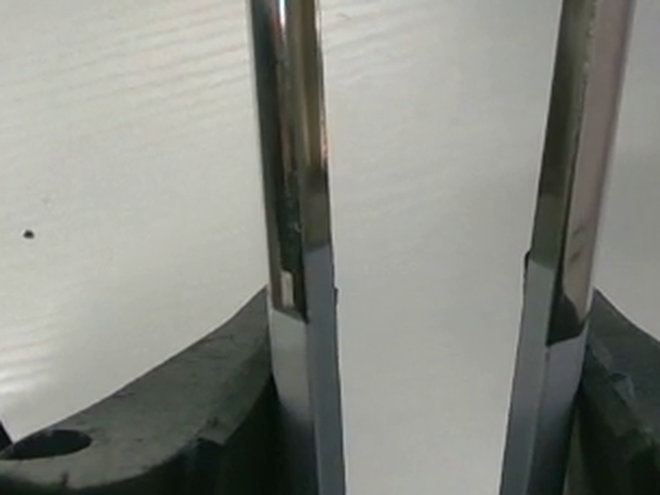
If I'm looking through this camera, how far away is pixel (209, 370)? It's about 3.8 in away.
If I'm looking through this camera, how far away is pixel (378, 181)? It's about 9.4 in away.
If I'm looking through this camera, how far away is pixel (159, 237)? It's about 10.3 in away.
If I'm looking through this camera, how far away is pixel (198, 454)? It's about 2.9 in away.
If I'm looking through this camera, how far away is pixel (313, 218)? It's about 3.5 in away.
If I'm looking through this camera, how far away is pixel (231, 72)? It's about 9.2 in away.
